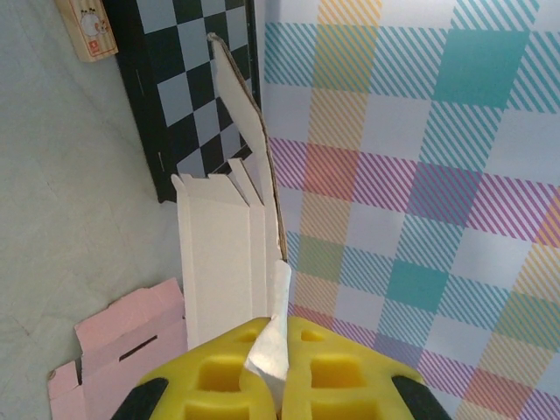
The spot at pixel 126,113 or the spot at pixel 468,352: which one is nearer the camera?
spot at pixel 126,113
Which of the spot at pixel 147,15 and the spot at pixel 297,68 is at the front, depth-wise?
spot at pixel 147,15
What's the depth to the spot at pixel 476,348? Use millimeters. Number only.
593
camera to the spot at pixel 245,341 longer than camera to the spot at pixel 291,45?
no
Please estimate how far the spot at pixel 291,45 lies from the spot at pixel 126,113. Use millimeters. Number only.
299
